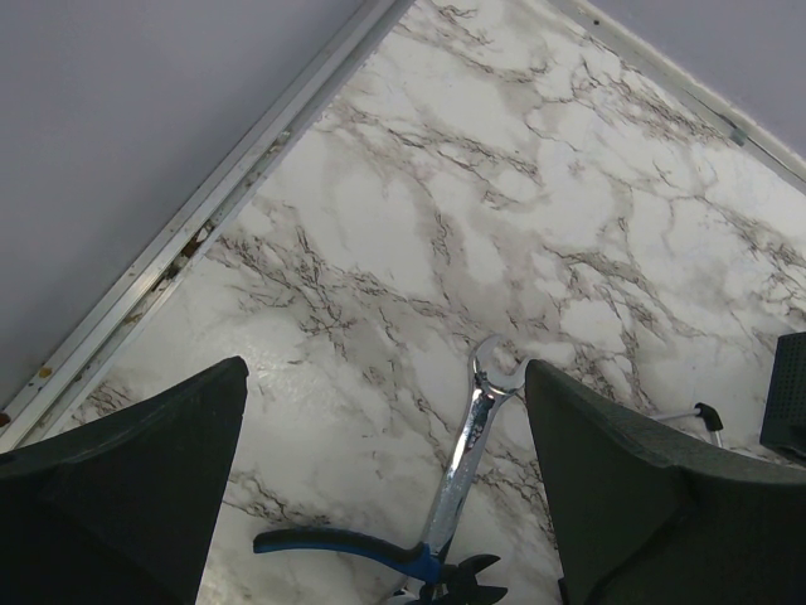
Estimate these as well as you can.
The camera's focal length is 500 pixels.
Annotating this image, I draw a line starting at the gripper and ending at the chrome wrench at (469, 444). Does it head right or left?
right

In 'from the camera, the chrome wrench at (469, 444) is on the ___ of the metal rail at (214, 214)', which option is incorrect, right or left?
left

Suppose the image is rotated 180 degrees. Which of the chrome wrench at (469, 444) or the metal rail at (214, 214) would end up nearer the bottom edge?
the metal rail

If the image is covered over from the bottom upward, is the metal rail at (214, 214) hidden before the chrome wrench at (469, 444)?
no

